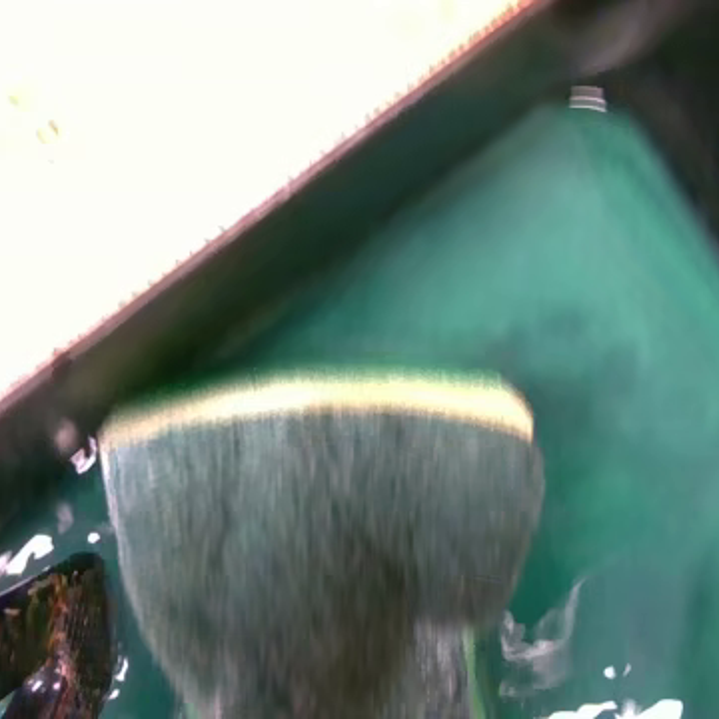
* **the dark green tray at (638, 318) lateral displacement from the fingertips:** 0.036 metres right
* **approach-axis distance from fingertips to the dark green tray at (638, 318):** 0.037 metres
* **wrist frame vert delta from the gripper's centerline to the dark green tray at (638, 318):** 0.028 metres up
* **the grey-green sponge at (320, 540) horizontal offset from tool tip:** 0.014 metres left
